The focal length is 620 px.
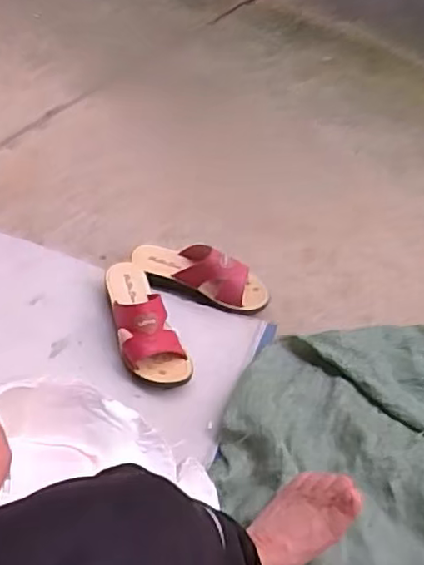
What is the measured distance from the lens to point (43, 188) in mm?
1171

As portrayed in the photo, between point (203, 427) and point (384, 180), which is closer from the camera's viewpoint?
point (203, 427)

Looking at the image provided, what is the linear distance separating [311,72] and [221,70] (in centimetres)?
24.1

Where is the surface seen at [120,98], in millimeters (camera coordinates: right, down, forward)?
(-223, -448, 1497)

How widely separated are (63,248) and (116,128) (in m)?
0.421

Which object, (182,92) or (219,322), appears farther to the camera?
(182,92)

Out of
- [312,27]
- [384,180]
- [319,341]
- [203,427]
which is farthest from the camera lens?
[312,27]

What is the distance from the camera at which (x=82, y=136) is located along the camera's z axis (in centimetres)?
132.4

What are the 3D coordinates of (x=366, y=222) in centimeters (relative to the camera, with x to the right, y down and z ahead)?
(29.4, -11.5, 118.9)

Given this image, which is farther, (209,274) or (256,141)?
(256,141)

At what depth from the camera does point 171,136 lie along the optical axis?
139.4cm

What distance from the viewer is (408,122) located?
1.454 meters

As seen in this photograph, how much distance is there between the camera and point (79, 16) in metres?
1.822

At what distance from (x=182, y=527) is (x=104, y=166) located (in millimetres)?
1001

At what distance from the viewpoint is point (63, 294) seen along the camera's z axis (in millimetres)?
970

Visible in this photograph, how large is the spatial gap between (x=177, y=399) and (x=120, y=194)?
491 mm

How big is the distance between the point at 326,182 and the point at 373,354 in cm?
45.8

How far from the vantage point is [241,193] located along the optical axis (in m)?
1.237

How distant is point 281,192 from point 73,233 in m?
0.428

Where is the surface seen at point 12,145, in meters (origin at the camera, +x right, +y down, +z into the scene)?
(-0.404, -0.278, 1.239)

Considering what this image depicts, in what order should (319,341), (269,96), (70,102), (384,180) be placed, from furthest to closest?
(269,96)
(70,102)
(384,180)
(319,341)

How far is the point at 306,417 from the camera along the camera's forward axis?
87.6 cm

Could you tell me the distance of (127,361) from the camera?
879 mm
